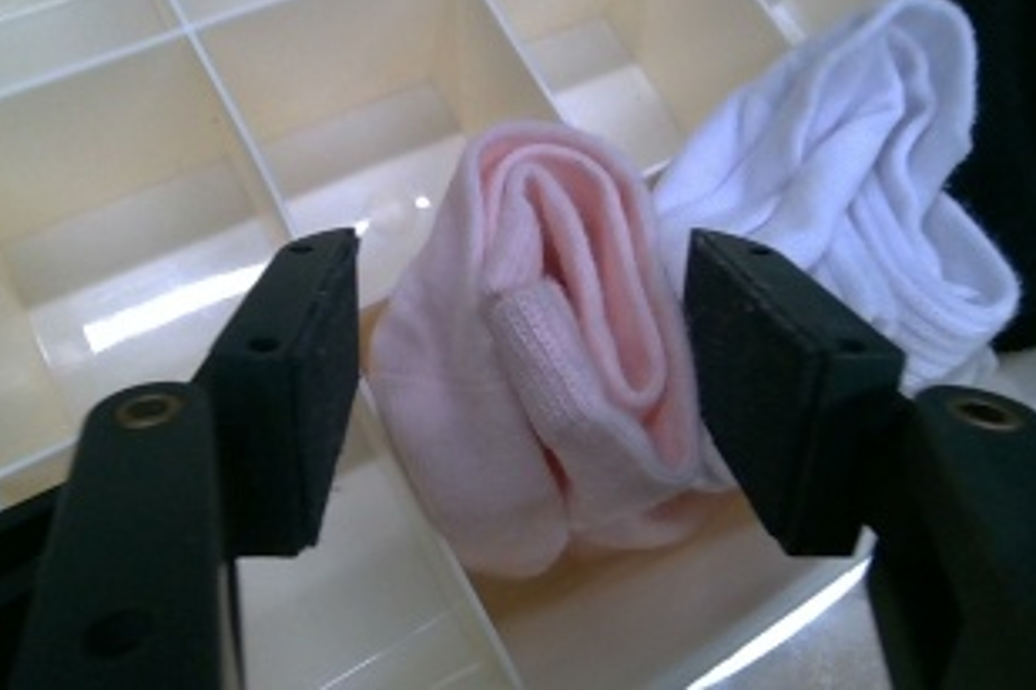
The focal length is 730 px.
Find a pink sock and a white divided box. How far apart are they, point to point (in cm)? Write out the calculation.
Pink sock: pixel (534, 366), depth ≈ 9.6 cm
White divided box: pixel (115, 82), depth ≈ 13.9 cm
Difference in the image plane ≈ 9.1 cm
Depth difference = 13.9 - 9.6 = 4.3 cm
Straight-line distance = sqrt(difference in the image plane^2 + depth difference^2) = sqrt(9.1^2 + 4.3^2) = 10.1 cm
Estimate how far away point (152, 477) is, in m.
0.060
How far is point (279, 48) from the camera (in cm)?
15.4
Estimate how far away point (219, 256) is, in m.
0.172
